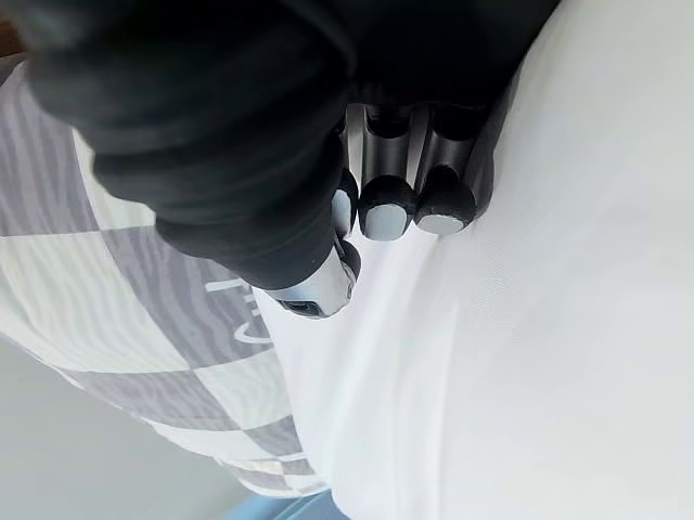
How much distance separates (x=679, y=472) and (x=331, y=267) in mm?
89

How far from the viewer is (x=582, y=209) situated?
7.5 centimetres

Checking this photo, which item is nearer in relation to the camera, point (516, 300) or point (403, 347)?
point (516, 300)

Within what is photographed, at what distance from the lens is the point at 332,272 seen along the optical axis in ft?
0.297

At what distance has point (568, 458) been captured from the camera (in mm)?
107

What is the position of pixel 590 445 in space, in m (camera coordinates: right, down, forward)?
(0.077, 0.053, 0.099)

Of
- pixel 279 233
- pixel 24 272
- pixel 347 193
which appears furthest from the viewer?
pixel 24 272

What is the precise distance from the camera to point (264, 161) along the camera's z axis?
0.056 metres

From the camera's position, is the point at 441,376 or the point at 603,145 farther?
the point at 441,376

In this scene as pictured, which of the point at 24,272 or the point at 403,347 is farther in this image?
the point at 24,272

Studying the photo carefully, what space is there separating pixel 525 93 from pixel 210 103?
2.75 inches

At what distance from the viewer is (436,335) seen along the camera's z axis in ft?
0.392

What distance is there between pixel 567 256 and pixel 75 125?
0.100 metres

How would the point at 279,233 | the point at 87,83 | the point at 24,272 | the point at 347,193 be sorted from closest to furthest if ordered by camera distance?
the point at 87,83 < the point at 279,233 < the point at 347,193 < the point at 24,272

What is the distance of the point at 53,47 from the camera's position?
0.128 feet

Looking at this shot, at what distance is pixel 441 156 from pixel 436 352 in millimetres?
71

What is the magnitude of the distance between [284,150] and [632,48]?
0.248ft

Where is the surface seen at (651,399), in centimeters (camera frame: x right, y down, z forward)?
(7.5, 3.0, 7.7)

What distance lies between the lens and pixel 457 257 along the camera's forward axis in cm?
10.4

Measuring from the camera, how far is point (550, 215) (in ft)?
0.261

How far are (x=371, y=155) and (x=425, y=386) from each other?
0.316 ft

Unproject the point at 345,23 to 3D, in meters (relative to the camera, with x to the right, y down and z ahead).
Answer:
(0.001, -0.047, 0.062)

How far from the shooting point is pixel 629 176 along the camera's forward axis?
6.7 centimetres
